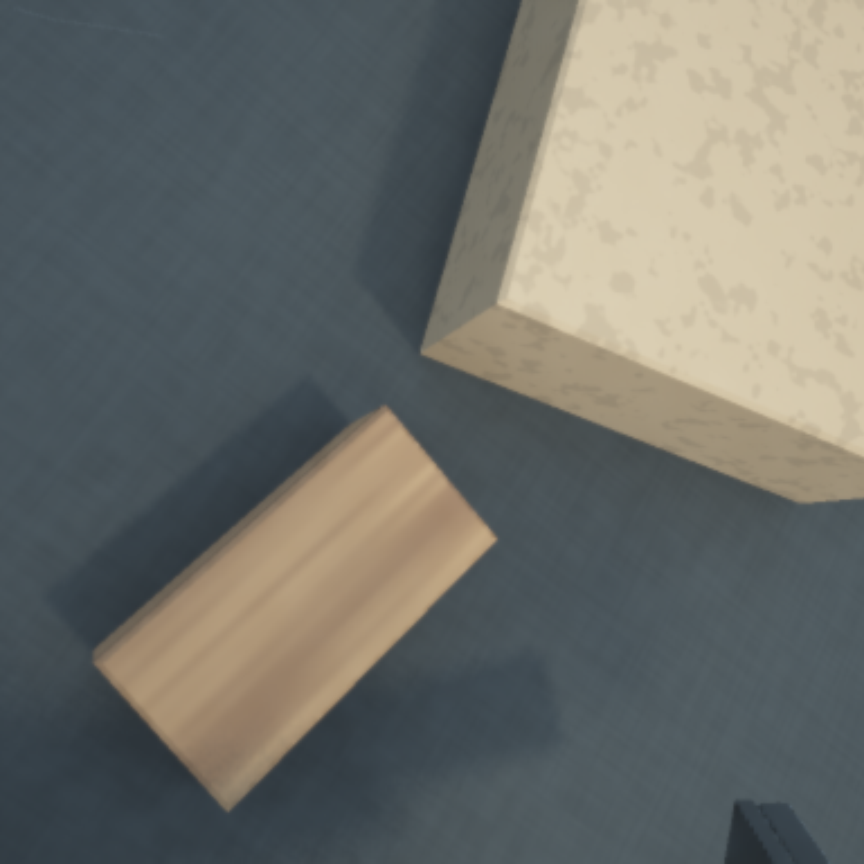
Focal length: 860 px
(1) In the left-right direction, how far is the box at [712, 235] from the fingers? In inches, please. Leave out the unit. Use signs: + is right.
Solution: 2.0
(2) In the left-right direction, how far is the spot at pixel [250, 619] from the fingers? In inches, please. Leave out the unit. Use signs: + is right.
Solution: -0.4
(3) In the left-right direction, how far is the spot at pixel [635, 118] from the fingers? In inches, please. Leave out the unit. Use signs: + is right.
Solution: 1.6
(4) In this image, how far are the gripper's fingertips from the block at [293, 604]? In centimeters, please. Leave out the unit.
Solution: 2.8
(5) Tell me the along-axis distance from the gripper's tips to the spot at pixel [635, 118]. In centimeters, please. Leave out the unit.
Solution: 4.1
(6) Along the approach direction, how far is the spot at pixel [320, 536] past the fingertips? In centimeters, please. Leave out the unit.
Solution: 1.5
